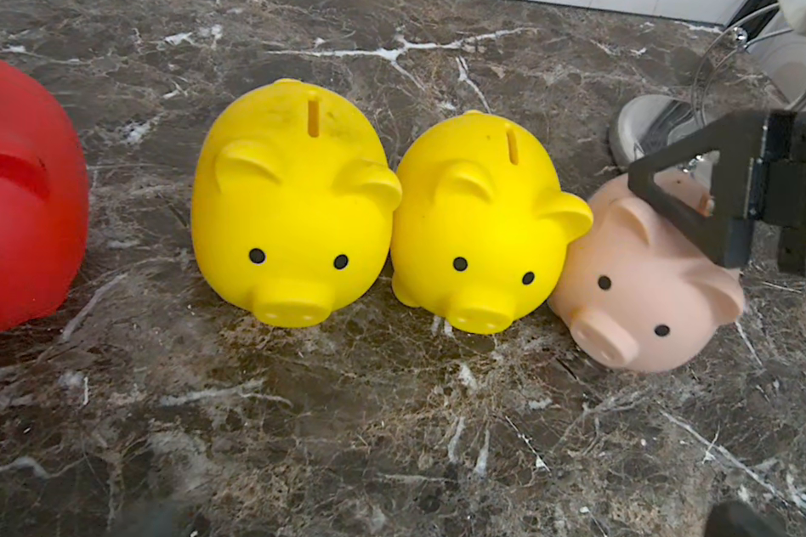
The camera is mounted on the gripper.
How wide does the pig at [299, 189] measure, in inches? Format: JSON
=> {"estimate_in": 3.6}
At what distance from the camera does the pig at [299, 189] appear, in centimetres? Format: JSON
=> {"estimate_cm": 24.8}
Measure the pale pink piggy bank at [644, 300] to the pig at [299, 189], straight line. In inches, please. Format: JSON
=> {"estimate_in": 7.6}
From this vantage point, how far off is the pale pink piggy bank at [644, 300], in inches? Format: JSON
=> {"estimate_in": 12.3}
